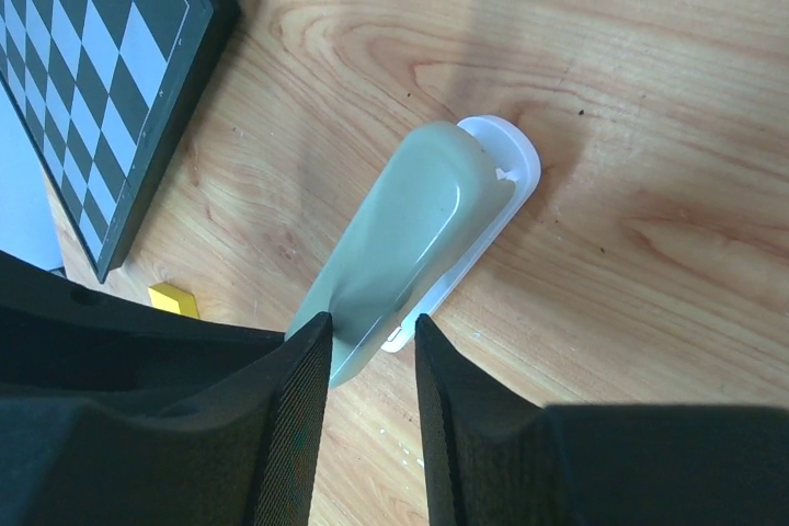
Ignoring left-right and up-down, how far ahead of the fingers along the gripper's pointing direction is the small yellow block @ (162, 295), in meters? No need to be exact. 0.12 m
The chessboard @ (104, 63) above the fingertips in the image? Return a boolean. True
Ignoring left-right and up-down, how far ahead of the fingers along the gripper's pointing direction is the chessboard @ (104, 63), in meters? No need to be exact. 0.17 m
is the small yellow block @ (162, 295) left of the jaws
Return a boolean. True
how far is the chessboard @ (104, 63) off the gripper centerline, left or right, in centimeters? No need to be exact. 16 cm to the left
